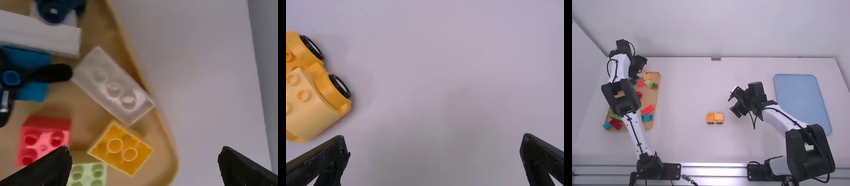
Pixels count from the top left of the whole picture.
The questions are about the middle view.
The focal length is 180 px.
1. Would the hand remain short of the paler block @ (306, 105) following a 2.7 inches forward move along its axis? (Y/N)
N
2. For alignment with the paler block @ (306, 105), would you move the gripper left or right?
It's left for the paler block @ (306, 105).
